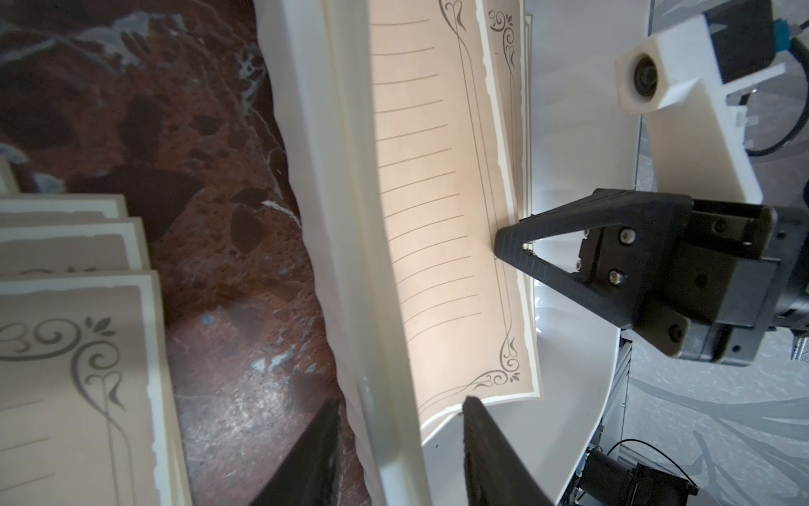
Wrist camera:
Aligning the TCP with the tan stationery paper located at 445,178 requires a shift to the right.
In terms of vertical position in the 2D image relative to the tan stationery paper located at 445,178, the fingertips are further down.
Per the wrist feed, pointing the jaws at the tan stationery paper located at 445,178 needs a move up.
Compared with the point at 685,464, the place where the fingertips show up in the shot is higher.
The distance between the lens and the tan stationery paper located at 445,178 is 17.9 centimetres.
